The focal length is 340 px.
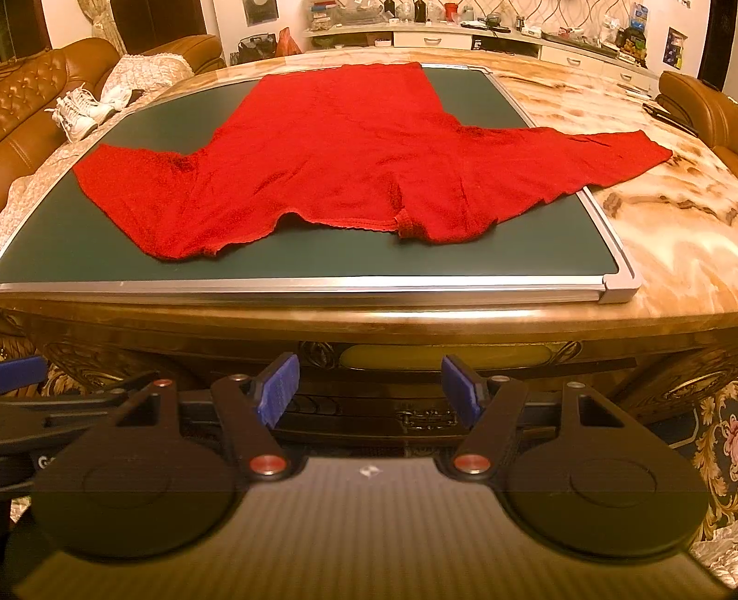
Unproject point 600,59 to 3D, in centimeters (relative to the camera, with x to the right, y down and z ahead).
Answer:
(152.0, -154.9, 143.3)

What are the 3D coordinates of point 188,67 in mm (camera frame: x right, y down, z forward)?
(-830, -1041, 1136)

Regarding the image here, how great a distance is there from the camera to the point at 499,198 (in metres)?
0.284

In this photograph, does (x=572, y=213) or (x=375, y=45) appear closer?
(x=572, y=213)

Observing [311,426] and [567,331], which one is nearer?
[567,331]

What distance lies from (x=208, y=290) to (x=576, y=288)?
280 mm

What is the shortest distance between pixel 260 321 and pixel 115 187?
34.2cm

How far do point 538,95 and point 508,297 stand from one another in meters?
0.525

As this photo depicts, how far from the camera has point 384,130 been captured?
0.378 metres

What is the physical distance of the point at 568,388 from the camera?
83 mm

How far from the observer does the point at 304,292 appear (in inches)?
9.42

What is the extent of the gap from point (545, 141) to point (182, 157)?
460 millimetres

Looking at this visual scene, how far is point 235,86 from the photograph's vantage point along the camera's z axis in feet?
1.925

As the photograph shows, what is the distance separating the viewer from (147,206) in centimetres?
32.4

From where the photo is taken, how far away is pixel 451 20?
1.614 meters

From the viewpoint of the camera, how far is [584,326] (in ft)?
0.766

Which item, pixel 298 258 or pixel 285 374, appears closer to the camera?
pixel 285 374

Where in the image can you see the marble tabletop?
[670, 239]
